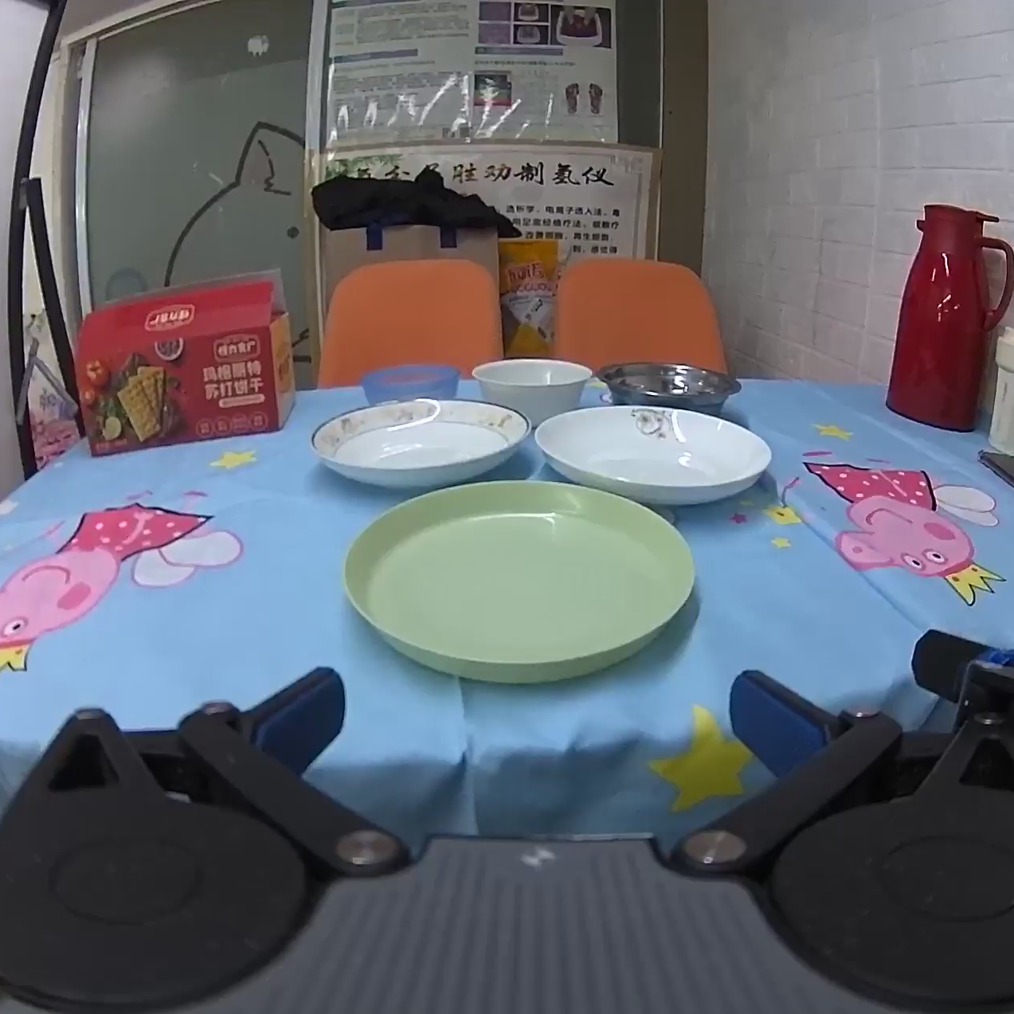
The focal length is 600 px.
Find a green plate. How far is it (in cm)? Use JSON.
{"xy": [491, 580], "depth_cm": 31.8}
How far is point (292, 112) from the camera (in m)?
1.211
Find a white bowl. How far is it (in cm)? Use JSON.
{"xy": [668, 458], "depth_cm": 48.9}
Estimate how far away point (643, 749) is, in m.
0.220
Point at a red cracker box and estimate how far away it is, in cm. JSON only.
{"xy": [177, 365], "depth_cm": 49.1}
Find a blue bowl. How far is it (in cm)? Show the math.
Pixel: (376, 386)
Opposite edges: (363, 386), (459, 379)
Size in pixels = sqrt((459 - 363)**2 + (386 - 379)**2) = 96 px
Real size ~ 9.4 cm
Distance from the camera = focal length * real size / size in pixels = 600 * 9.4 / 96 = 58.8 cm
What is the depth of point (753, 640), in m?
0.274
